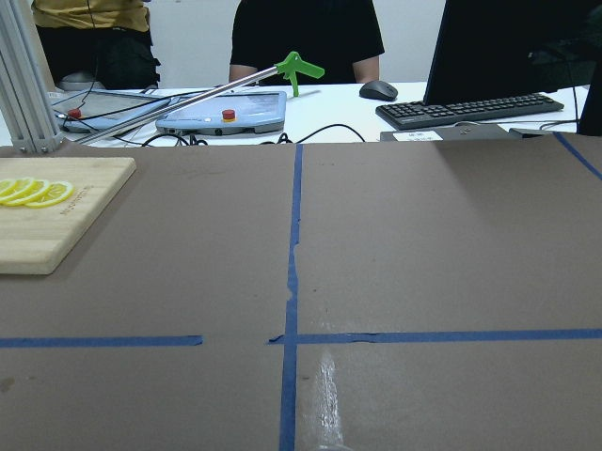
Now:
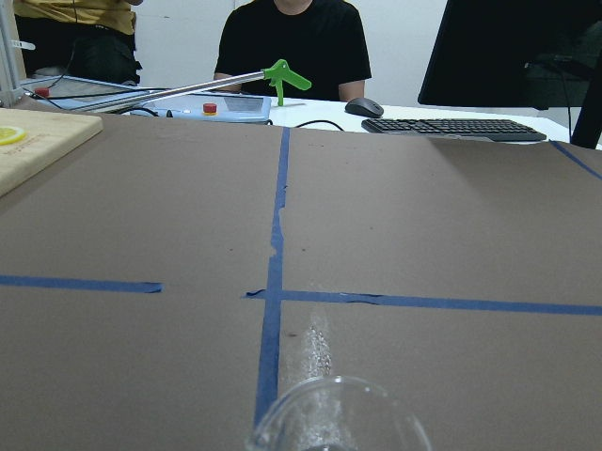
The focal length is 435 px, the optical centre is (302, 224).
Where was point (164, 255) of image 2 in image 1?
[201, 306]
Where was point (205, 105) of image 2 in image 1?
[224, 112]
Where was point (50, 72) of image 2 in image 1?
[76, 79]
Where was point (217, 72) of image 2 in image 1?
[232, 64]
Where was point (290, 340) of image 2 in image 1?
[304, 383]
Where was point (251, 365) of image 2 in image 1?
[275, 408]
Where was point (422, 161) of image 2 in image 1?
[426, 172]
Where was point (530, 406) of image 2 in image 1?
[492, 431]
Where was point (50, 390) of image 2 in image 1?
[131, 438]
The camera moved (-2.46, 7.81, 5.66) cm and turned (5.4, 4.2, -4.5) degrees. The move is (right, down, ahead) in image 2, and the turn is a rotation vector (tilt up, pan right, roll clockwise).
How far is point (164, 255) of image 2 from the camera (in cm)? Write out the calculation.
Same point in image 1: (201, 306)
Lens distortion: small
Corrected for the turn = (201, 306) rotated by (-5.4, -4.2, 4.5) degrees = (156, 342)
Parallax in y = 342 − 255 = 87 px
Pixels from centre = 342 − 224 = 118 px
Depth = (focal length × move down − pixels from centre × move ahead) ÷ parallax = (435 × 7.81 − 118 × 5.66) ÷ 87 = (3397.35 − 667.88) ÷ 87 = 2729.47 ÷ 87 = 31.4 cm
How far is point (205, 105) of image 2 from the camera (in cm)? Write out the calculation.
Same point in image 1: (224, 112)
Lens distortion: small
Corrected for the turn = (224, 112) rotated by (-5.4, -4.2, 4.5) degrees = (200, 146)
Parallax in y = 146 − 105 = 41 px
Pixels from centre = 146 − 224 = -78 px
Depth = (focal length × move down − pixels from centre × move ahead) ÷ parallax = (435 × 7.81 − (-78) × 5.66) ÷ 41 = (3397.35 − (-441.48)) ÷ 41 = 3838.83 ÷ 41 = 93.6 cm
